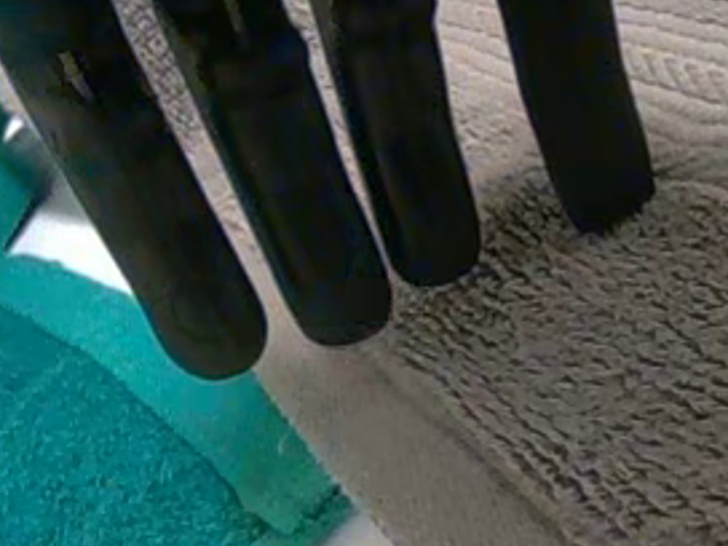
**Question:** How far is it from pixel <590, 346> over to pixel <686, 14>?
[a] 0.136 m
[b] 0.078 m
**Answer:** [b] 0.078 m

**Question:** How far is it from pixel <215, 496> over to pixel <89, 392>?
[a] 0.032 m
[b] 0.052 m
[c] 0.020 m
**Answer:** [b] 0.052 m

**Question:** How far is it from pixel <223, 464> over to pixel <279, 483>?
[a] 0.030 m
[b] 0.063 m
[c] 0.133 m
[d] 0.014 m
**Answer:** [d] 0.014 m

**Question:** Guess how far pixel <592, 306> is from the lens.
[a] 0.577 m
[b] 0.149 m
[c] 0.293 m
[d] 0.076 m
**Answer:** [b] 0.149 m

**Question:** From where the camera sits, does pixel <215, 496> lie nearer than pixel <686, 14>?
[a] Yes
[b] No
**Answer:** [a] Yes

